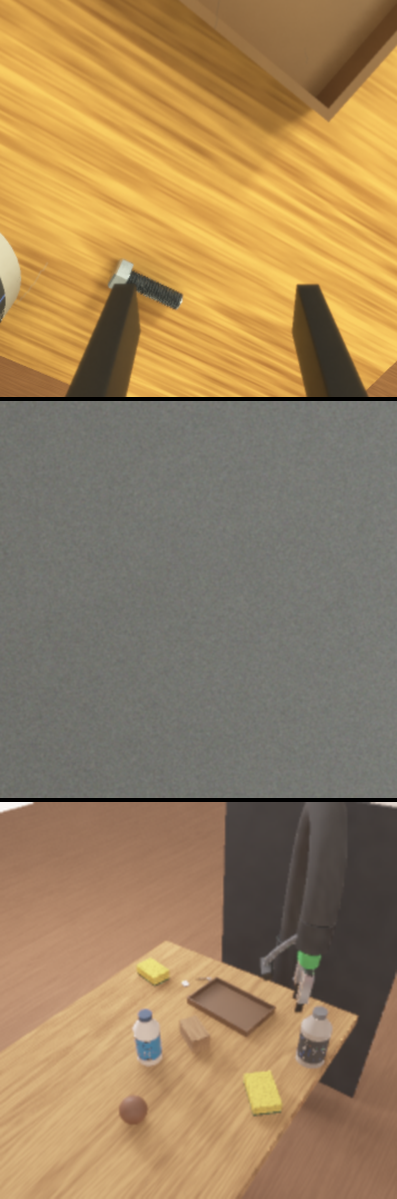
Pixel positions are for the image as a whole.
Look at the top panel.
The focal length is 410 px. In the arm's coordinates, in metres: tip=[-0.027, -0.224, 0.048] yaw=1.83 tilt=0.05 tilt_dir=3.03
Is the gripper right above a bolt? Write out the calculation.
Bolt: at (145, 285)
Going straight down, the gripper lands at: (212, 214)
Offset right in the picture: about -0.028 m
Offset up in the picture: about -0.029 m
Picture right, in the arm's axes = (cos(yaw), sin(yaw)) = (cos(1.83), sin(1.83)) = (-0.256, 0.967)
Picture up, in the arm's axes = (-sin(yaw), cos(yaw)) = (-0.967, -0.256)
Move = offset right * picture right + offset up * picture up = -0.028 * (-0.256, 0.967) + (-0.029) * (-0.967, -0.256) = (0.035, -0.020) m
Target = tip + move = (-0.027, -0.224) + (0.035, -0.020) = (0.008, -0.244) m
Length of the move = sqrt(0.035^2 + (-0.020)^2) = 0.040 m
Lined up (within 0.02 m)? 0.040 >= 0.02, so no
